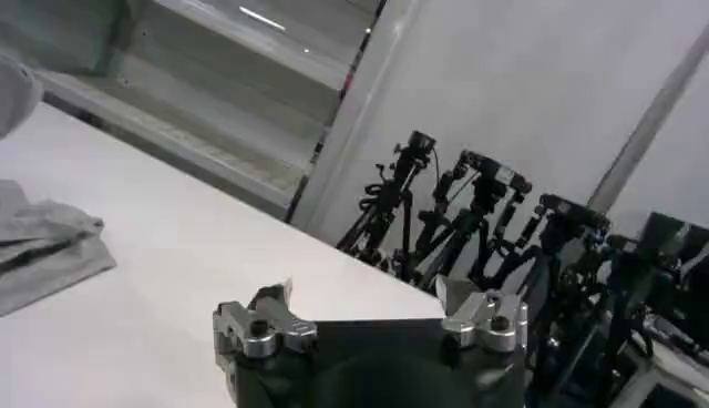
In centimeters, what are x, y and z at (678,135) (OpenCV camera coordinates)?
(128.3, -30.1, 145.6)

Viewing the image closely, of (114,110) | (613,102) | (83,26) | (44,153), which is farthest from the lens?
(613,102)

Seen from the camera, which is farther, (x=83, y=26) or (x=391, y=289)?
(x=83, y=26)

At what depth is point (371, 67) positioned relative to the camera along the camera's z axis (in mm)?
1371

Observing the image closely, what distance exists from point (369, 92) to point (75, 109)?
1093 mm

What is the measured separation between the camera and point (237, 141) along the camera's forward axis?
4.511ft

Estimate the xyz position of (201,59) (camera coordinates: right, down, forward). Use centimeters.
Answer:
(-58.9, -56.5, 135.9)

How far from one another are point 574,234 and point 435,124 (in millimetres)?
670

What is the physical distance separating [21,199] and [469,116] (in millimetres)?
1422

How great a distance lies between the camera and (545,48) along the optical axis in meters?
1.424

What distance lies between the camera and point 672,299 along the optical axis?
1167 mm

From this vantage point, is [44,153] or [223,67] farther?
[223,67]

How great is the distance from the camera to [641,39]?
1389 mm

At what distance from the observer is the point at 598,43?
1.406 metres

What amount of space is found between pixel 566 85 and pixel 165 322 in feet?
5.316

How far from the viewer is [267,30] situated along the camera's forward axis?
4.387 ft

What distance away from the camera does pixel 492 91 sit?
4.824ft

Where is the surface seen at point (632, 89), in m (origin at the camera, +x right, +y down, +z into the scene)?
(1.078, -0.479, 1.432)

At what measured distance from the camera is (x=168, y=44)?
4.453ft

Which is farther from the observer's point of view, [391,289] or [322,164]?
[322,164]

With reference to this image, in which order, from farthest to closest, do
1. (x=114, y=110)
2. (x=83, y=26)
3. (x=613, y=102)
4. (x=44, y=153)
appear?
(x=613, y=102), (x=83, y=26), (x=114, y=110), (x=44, y=153)

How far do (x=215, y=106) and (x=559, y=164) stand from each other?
140.9cm

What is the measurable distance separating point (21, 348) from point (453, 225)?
1052mm
